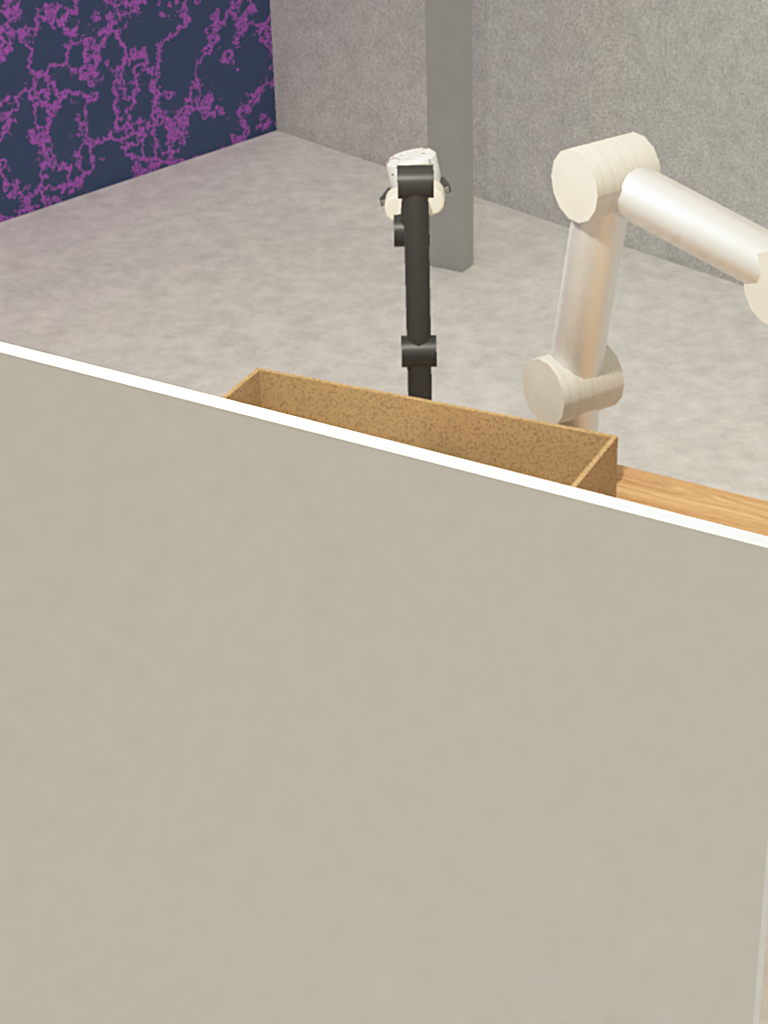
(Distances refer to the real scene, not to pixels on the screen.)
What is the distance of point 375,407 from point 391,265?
327.4 centimetres

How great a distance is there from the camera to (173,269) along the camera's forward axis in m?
6.449

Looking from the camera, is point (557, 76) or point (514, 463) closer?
point (514, 463)

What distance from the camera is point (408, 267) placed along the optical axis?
3.278 metres

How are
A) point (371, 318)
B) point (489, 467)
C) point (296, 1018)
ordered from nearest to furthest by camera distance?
point (489, 467)
point (296, 1018)
point (371, 318)

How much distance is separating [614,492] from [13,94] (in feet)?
13.548

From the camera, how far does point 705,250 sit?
2938mm

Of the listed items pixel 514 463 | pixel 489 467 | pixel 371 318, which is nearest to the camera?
pixel 489 467

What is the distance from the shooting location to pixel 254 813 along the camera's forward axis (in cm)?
262.2

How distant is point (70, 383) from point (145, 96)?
189.29 inches

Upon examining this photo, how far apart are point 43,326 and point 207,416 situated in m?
3.846

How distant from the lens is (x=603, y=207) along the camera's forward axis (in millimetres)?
2955

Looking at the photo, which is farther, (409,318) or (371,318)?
(371,318)

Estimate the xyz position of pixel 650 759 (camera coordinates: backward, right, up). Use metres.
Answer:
(-2.245, 0.286, -0.265)

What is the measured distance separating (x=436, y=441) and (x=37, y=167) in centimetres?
400.0

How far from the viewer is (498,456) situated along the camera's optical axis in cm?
315.3

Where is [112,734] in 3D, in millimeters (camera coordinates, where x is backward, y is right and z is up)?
(-2699, -350, -287)

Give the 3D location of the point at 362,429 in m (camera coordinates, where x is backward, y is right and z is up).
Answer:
(-3.242, -0.033, 0.128)

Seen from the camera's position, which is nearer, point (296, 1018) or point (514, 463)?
point (296, 1018)

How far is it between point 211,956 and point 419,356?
3.401 feet

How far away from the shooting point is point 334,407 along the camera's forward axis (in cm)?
324.7

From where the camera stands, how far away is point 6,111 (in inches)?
263.82

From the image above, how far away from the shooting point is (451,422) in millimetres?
3162
